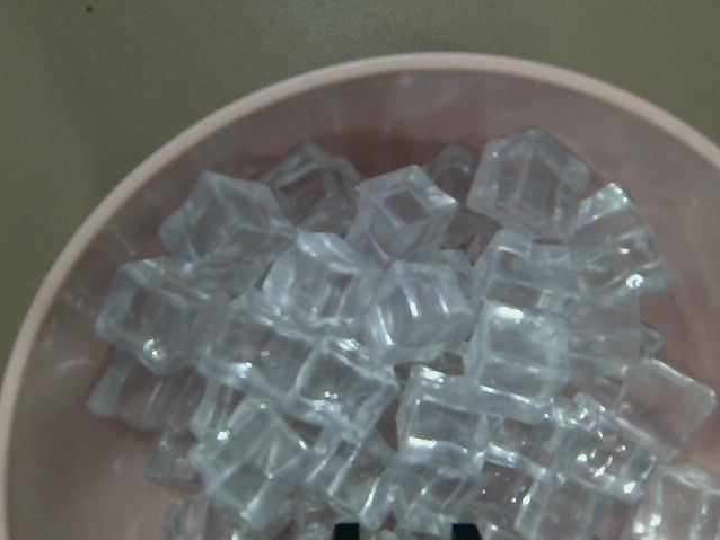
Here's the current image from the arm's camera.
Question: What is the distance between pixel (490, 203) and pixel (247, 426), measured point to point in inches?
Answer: 4

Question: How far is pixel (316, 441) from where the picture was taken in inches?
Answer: 6

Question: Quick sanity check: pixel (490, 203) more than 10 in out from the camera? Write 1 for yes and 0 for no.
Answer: 0

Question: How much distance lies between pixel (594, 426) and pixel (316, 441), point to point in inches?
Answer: 3

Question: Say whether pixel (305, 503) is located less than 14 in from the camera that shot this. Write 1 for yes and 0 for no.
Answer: 1

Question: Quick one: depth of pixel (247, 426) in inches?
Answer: 6

